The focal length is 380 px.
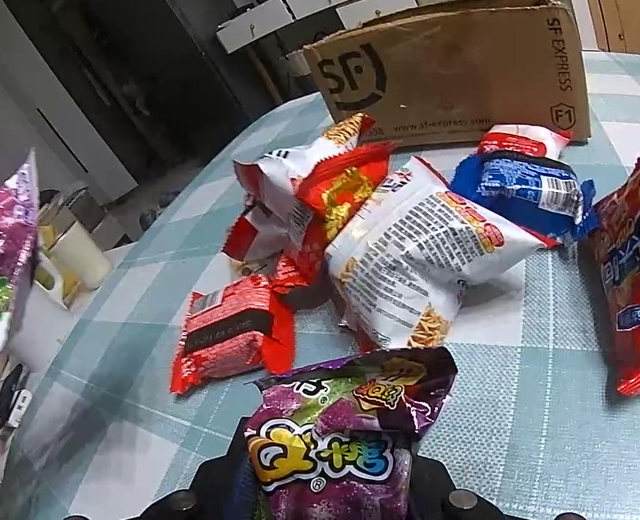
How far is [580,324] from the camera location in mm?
126

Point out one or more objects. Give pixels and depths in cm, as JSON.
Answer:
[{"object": "white bag", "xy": [414, 255], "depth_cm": 12.6}, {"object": "white jug", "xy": [75, 255], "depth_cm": 62.7}, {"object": "small red pack", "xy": [228, 342], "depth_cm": 16.9}, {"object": "open cardboard box", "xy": [450, 77], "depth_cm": 22.4}, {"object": "blue bag", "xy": [524, 195], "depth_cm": 14.5}]

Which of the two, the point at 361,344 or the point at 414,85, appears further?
the point at 414,85

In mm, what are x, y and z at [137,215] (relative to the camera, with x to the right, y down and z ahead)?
(-1239, -349, 2377)

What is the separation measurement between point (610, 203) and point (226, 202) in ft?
1.13

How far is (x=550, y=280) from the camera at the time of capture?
149 mm

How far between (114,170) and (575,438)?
3.37 metres

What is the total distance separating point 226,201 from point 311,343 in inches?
9.76

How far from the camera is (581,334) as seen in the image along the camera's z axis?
4.83 inches

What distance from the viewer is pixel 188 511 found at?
0.210 ft

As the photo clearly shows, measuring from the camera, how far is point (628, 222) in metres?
0.11

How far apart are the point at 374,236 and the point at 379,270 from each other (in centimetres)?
1.5

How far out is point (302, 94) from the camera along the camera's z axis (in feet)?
6.34

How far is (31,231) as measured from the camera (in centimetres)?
11.7

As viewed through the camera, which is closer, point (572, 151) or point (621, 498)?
point (621, 498)

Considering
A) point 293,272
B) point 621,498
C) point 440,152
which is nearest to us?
point 621,498

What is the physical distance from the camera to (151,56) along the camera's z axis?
189.7 centimetres

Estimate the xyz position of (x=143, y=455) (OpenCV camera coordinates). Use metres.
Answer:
(-0.100, 0.104, 0.173)
